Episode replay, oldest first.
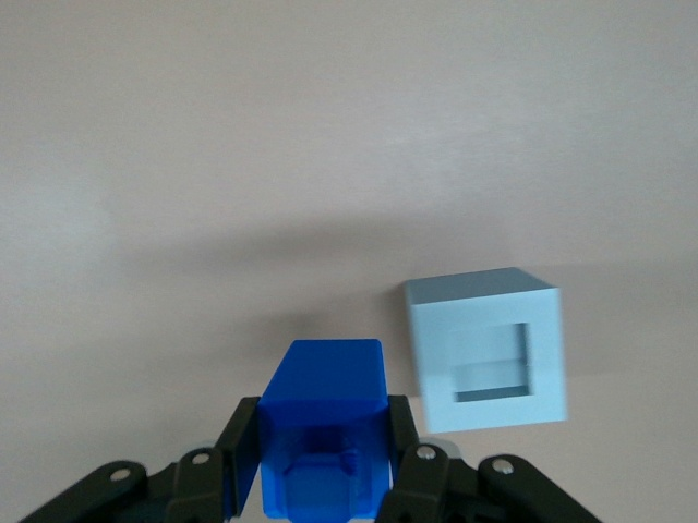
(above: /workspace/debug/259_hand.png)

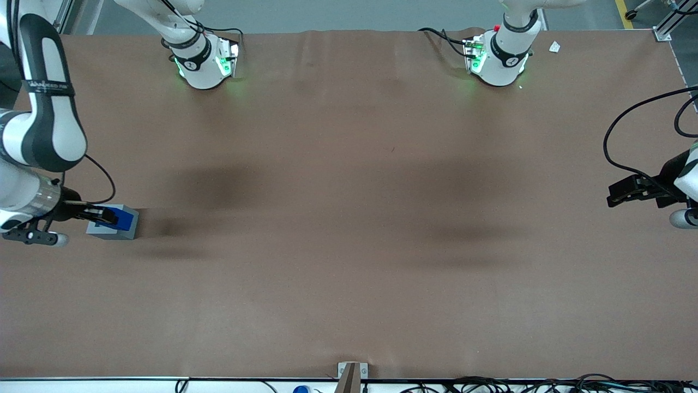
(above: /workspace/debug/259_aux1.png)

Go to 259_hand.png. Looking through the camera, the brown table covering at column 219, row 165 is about 33.7 cm away.
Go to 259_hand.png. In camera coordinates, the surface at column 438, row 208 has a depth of 33.5 cm.
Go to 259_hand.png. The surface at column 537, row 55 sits 31.3 cm from the camera.
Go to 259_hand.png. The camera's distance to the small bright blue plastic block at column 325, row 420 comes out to 14.7 cm.
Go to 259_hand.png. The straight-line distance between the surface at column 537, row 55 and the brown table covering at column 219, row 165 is 25.9 cm.
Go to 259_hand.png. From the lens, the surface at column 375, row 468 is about 14.7 cm away.
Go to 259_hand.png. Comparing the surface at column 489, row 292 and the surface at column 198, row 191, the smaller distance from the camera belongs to the surface at column 489, row 292.
